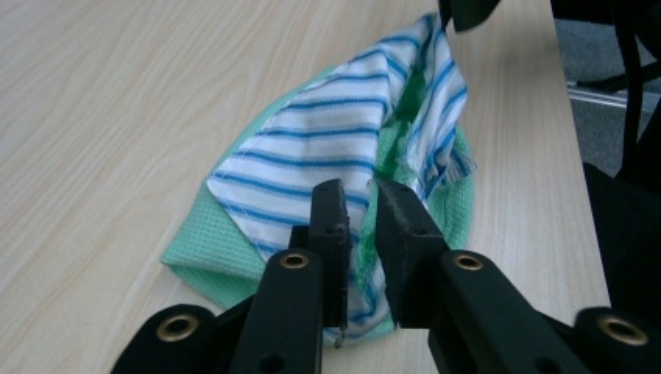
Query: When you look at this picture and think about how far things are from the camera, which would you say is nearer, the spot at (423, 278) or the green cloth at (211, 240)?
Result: The spot at (423, 278).
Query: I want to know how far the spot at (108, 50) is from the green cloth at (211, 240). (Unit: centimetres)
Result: About 22.5 centimetres.
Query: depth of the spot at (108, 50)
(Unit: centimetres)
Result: About 27.8 centimetres.
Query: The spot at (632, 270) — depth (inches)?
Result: About 10.4 inches.
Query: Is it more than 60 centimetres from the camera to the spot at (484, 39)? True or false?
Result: False.
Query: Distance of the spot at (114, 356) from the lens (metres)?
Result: About 0.151 metres.
